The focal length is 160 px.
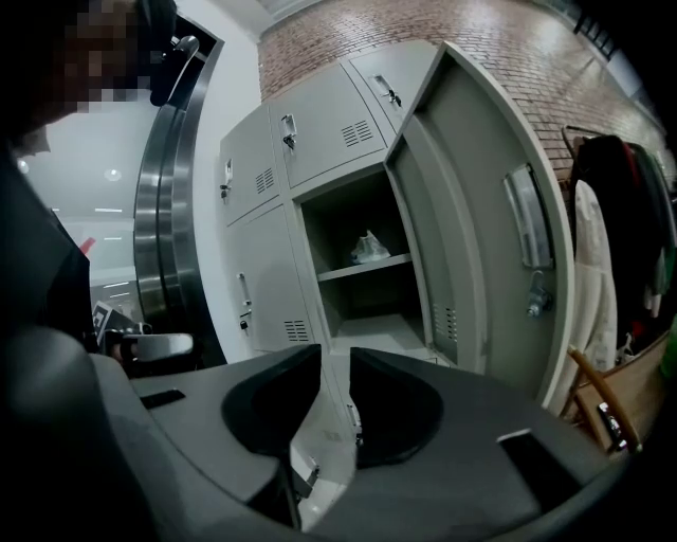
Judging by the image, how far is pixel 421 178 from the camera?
0.223m

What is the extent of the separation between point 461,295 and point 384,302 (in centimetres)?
51.5

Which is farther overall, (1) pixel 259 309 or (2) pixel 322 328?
(1) pixel 259 309

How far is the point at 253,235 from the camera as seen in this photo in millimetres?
453

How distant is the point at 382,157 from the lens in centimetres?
30.5

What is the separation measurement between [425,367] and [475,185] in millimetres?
200

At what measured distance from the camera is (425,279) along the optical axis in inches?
11.81

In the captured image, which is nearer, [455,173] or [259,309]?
[455,173]

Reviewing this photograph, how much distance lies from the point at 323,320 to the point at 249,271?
0.925ft

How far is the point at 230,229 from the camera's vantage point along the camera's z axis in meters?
0.494

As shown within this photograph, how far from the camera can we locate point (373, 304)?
0.715m

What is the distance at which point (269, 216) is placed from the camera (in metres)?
0.425

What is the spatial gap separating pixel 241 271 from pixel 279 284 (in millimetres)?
170

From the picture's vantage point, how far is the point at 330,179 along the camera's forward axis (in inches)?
13.87

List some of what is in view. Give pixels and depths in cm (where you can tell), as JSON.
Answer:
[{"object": "inner shelf", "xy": [368, 266], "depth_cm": 39.2}, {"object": "open locker", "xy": [354, 211]}]

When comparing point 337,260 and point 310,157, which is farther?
point 337,260

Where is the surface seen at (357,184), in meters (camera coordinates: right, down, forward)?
(0.053, -0.221, 0.385)

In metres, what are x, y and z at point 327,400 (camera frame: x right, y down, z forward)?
(-0.028, 0.410, 0.416)
